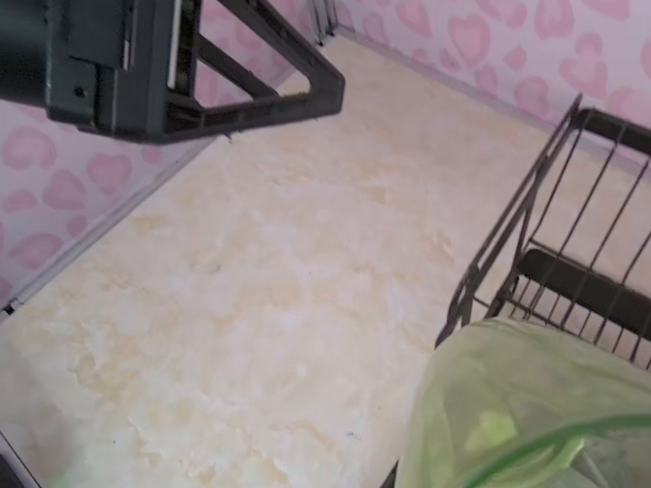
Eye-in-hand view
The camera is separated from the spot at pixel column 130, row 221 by 671 millimetres.
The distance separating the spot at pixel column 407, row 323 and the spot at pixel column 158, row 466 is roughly 300 millimetres.
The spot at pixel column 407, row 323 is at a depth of 506 millimetres.
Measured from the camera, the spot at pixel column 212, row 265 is 604 millimetres away.
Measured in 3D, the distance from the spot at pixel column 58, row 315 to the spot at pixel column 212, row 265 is 194 millimetres.
